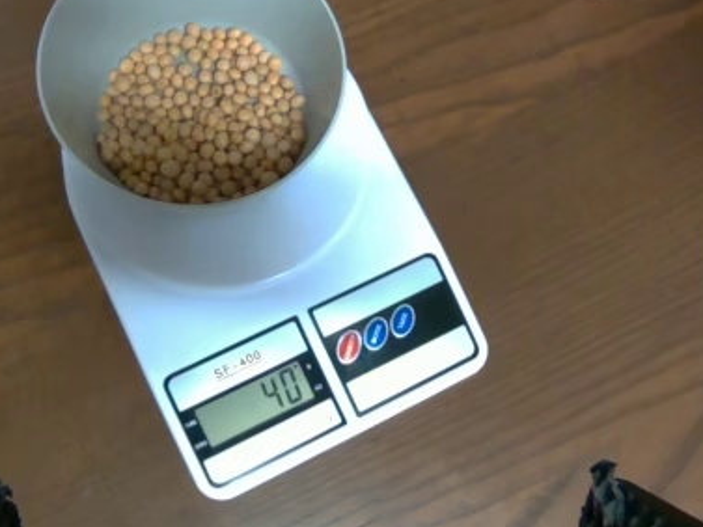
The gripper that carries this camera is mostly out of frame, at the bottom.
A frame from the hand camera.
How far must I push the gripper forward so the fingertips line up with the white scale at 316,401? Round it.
The white scale at 316,401 is 6 inches ahead.
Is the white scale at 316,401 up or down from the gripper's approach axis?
It's down.
